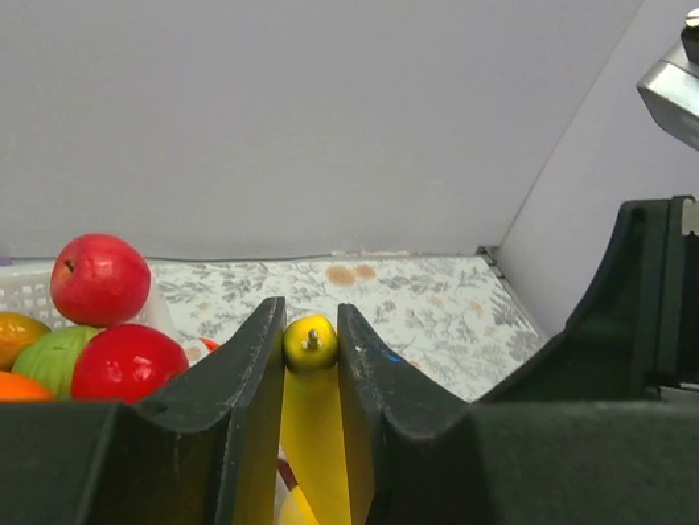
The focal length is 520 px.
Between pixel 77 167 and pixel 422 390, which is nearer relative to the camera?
pixel 422 390

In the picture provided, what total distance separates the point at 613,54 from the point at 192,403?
74.5 centimetres

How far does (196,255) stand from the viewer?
67.9 centimetres

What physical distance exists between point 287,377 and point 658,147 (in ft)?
2.069

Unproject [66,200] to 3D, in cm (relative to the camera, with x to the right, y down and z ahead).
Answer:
(-32.2, -7.1, 56.6)

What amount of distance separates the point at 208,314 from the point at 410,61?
369mm

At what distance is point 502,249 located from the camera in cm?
86.2

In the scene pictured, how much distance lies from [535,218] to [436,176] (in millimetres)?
185

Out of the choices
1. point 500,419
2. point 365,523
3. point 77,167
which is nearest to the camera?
point 500,419

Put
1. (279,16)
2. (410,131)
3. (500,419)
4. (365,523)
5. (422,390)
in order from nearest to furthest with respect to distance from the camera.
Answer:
(500,419) → (365,523) → (422,390) → (279,16) → (410,131)

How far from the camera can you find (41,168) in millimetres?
532

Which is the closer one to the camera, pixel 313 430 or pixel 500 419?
pixel 500 419

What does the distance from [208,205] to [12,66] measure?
251 millimetres

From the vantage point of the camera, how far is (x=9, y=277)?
0.424 meters

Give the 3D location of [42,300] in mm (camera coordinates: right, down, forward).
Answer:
(-277, 35, 450)

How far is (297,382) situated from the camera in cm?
13.9

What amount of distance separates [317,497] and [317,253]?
23.32 inches

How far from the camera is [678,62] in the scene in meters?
0.159

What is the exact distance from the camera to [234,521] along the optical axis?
0.062 metres

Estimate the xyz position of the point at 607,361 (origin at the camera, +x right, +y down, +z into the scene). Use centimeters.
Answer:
(7.5, 2.9, 15.6)

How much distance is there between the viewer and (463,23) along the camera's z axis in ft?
1.890

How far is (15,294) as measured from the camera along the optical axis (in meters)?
0.433

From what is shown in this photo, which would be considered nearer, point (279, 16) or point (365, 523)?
point (365, 523)
